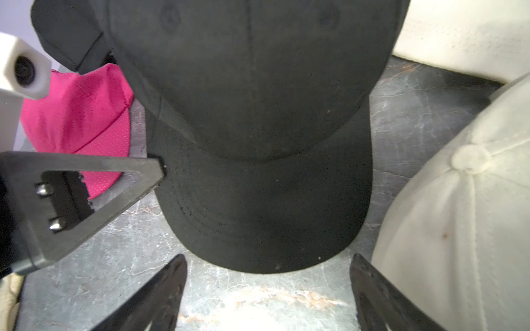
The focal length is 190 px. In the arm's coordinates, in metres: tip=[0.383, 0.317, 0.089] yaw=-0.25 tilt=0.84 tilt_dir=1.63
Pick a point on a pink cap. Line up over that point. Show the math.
Pink cap: at (76, 121)
Where the gripper would land: (292, 252)
Error right in the image ≈ -0.280 m
Error up in the image ≈ 0.144 m
Image right, in the arm's axes = (cos(yaw), sin(yaw)) = (cos(-0.25), sin(-0.25)) = (0.969, -0.247)
Image up, in the arm's axes = (-sin(yaw), cos(yaw)) = (0.247, 0.969)
Move = error right × image right + error up × image up = -0.280 × (0.969, -0.247) + 0.144 × (0.247, 0.969) = (-0.236, 0.209) m
Goal = tip + move = (0.383, 0.317) + (-0.236, 0.209) = (0.147, 0.526) m
Distance to move = √((-0.236)² + 0.209²) = 0.315 m
Lined up to begin with (within 0.02 m)? 0.315 ≥ 0.02, so no
